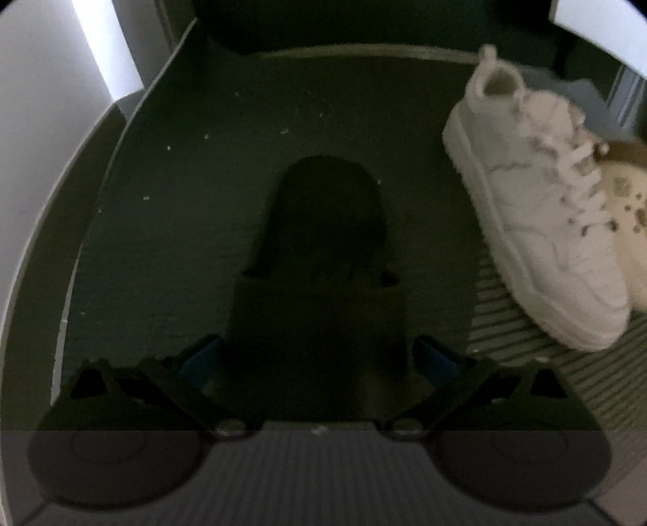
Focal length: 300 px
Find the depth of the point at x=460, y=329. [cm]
18.5
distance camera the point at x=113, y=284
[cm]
21.0
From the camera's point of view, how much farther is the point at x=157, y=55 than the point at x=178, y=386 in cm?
21.2
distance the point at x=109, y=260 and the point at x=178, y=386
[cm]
21.2
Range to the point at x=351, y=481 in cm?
4.7
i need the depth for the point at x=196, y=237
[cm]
22.9
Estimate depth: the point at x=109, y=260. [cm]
22.2
